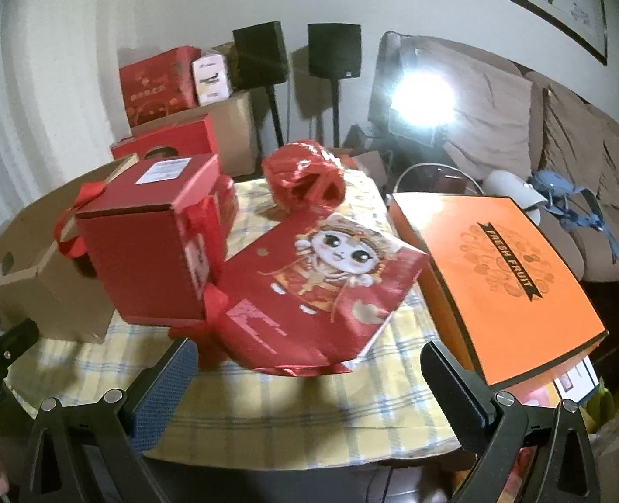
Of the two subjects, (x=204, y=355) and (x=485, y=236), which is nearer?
(x=204, y=355)

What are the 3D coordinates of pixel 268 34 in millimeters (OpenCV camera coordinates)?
(-124, -659, 612)

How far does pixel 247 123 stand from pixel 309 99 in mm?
426

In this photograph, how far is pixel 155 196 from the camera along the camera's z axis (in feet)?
0.529

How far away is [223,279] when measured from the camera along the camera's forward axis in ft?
0.779

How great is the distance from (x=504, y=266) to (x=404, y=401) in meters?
0.200

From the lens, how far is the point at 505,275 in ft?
0.794

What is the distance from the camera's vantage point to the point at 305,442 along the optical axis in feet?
0.512

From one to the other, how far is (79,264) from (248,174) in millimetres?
718

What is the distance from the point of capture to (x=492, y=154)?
2.499ft

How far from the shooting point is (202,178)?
0.682ft

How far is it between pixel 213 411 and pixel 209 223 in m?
0.145

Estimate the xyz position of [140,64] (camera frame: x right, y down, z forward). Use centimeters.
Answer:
(-50.3, -56.6, 53.3)

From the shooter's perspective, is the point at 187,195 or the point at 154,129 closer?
the point at 187,195

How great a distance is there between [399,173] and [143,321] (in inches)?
28.67

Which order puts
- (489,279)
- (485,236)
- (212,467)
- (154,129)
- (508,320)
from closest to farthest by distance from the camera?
1. (212,467)
2. (508,320)
3. (489,279)
4. (485,236)
5. (154,129)

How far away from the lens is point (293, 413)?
0.572ft

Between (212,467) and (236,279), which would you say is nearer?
(212,467)

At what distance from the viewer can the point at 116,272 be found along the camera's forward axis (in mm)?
181

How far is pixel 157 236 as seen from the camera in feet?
0.536

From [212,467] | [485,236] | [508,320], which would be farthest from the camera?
[485,236]

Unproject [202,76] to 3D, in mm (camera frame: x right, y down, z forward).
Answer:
(-327, -538, 649)

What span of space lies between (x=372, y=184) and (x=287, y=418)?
359 millimetres
